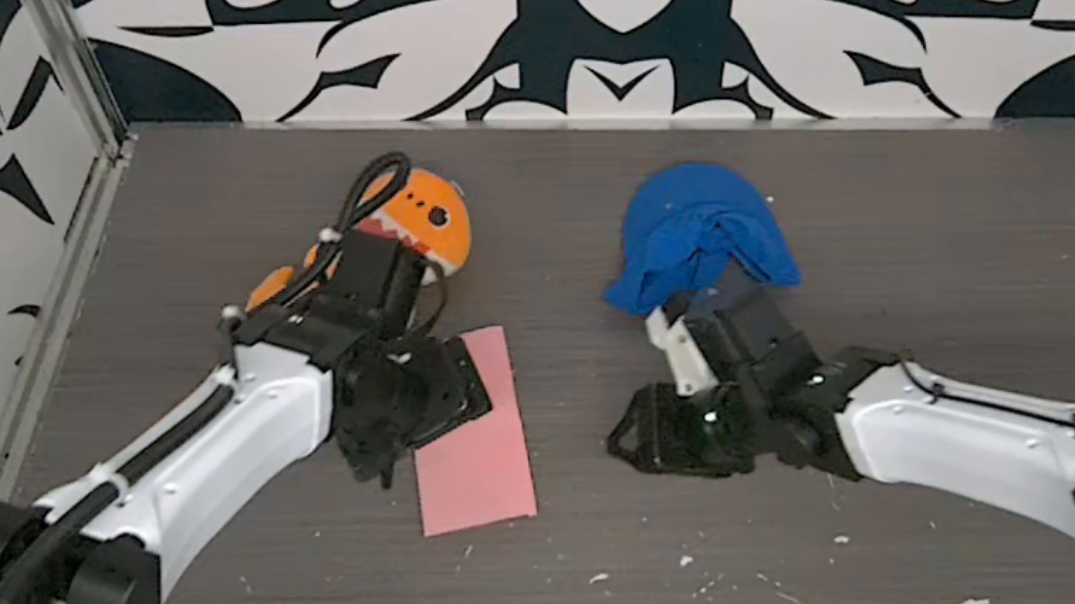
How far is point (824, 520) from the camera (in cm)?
94.4
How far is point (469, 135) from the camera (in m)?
1.272
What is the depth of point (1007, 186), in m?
1.237
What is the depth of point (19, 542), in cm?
48.0
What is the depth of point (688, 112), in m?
1.285
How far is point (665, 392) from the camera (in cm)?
83.1
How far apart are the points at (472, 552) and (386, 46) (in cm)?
57.2
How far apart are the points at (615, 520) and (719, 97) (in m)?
0.540
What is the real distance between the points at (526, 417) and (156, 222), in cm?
49.1
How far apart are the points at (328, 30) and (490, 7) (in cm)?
18.4
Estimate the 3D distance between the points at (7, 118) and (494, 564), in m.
0.665
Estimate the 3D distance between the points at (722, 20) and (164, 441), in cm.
81.9
